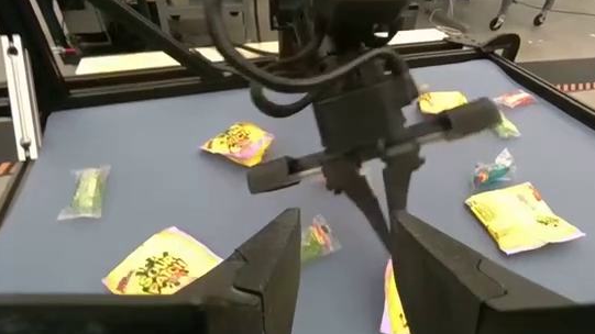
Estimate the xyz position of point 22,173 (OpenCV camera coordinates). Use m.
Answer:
(-0.307, 0.006, 0.412)

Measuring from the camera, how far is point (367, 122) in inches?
8.40

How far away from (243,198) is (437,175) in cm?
21.9

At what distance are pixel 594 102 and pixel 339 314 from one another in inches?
110.09

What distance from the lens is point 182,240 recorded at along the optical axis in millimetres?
327

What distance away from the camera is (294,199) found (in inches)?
14.71

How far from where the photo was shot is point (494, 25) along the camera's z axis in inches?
130.84

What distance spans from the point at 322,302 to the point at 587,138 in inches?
17.20

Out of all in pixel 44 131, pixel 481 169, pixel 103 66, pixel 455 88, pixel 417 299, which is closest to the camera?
pixel 417 299

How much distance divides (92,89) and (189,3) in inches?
95.27

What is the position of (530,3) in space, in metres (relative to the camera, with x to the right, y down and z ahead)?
(2.550, -1.787, 3.708)

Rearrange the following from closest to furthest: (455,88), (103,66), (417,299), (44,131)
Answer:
(417,299)
(44,131)
(455,88)
(103,66)

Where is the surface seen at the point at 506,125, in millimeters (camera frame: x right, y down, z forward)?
(281, -56, 463)

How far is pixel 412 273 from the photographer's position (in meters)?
0.085

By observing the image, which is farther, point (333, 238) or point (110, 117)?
point (110, 117)

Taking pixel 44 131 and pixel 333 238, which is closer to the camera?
pixel 333 238

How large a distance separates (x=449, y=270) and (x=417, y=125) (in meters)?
0.195

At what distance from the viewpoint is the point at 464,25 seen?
3.335 meters

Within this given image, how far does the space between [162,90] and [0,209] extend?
24.6 centimetres

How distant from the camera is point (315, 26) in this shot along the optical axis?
233 mm

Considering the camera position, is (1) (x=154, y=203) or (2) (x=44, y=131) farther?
(2) (x=44, y=131)

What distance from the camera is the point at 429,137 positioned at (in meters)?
0.247

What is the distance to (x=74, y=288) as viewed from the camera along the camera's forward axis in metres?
0.297
